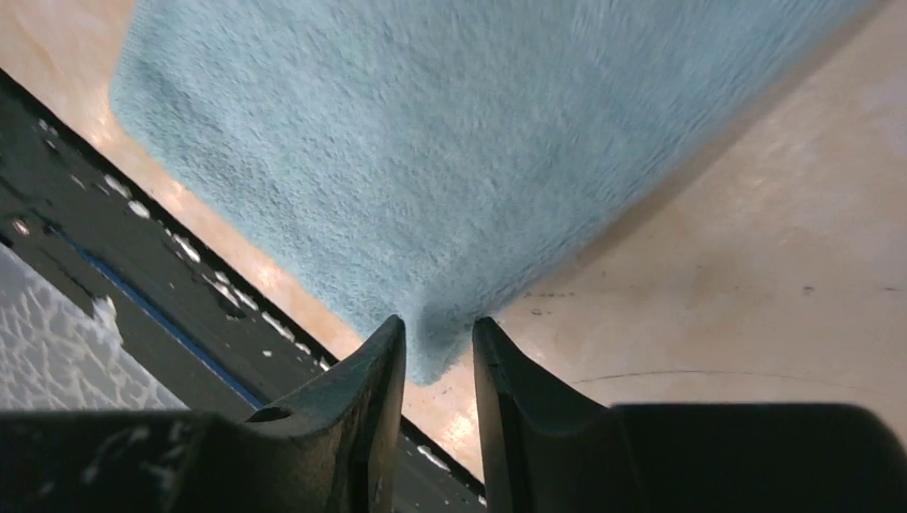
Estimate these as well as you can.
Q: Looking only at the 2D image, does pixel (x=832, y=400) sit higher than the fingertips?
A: no
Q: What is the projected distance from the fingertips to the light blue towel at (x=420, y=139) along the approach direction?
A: 43 mm
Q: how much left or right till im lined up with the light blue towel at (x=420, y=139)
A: 6 mm left
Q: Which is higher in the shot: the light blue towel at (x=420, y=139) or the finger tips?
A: the light blue towel at (x=420, y=139)
